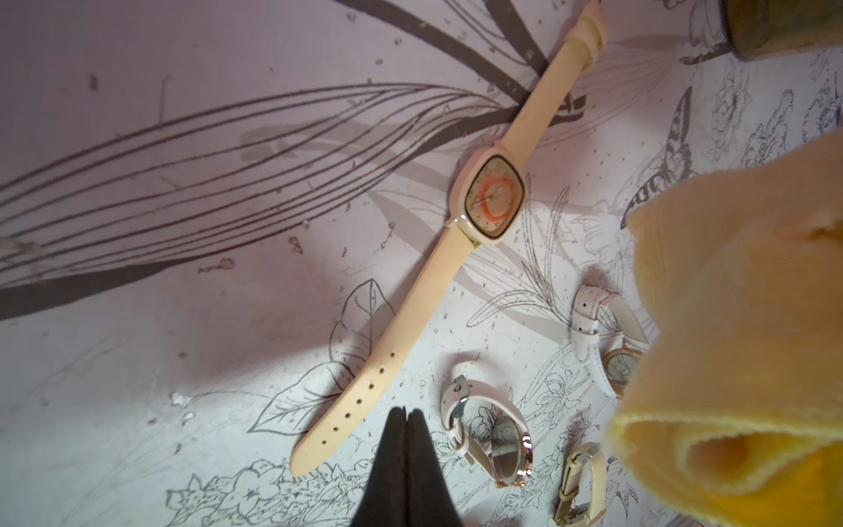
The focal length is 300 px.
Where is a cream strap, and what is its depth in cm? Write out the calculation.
Pixel: (364, 392)
Edges: (302, 475), (466, 236)
Size in the image = sqrt((466 - 302)**2 + (475 - 236)**2) = 290 px
Real size ~ 11.2 cm
Distance from the camera = focal length * real size / size in the image = 300 * 11.2 / 290 = 11.6 cm
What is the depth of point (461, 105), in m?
0.114
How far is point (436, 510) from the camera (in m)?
0.058
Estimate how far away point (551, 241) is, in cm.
15.7
